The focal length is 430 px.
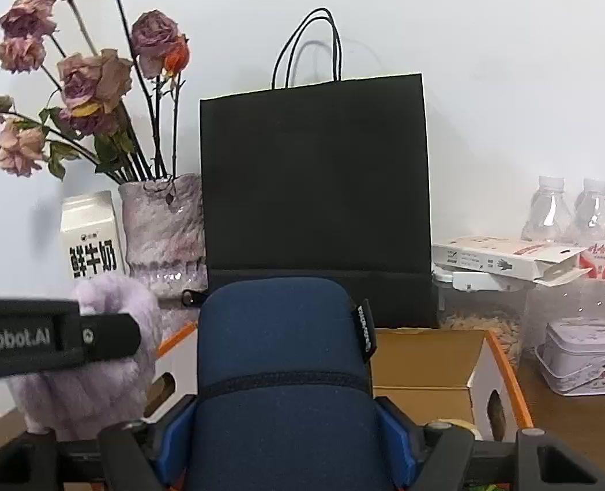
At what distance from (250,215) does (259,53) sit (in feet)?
0.80

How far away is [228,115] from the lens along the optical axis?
0.46 m

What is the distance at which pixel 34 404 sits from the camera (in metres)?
0.13

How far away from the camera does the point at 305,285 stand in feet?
0.54

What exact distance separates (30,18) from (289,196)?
0.35 m

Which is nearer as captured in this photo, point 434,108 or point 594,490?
point 594,490

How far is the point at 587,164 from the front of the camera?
1.488 feet

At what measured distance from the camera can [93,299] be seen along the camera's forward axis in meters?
0.17

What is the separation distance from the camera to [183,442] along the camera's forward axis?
10.2cm

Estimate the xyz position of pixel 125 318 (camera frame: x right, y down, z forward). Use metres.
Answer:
(-0.071, 0.028, 0.161)

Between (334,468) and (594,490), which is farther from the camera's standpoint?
(334,468)

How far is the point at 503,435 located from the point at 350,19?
0.50 m

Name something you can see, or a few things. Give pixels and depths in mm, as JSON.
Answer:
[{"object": "single open cardboard box", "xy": [430, 377], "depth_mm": 421}]

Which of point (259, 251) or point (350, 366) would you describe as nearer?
point (350, 366)

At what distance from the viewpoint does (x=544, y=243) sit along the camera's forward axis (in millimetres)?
423

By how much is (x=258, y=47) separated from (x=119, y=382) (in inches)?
20.15

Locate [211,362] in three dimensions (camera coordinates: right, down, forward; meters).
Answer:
(-0.029, 0.037, 0.132)

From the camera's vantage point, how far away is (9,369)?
0.08m
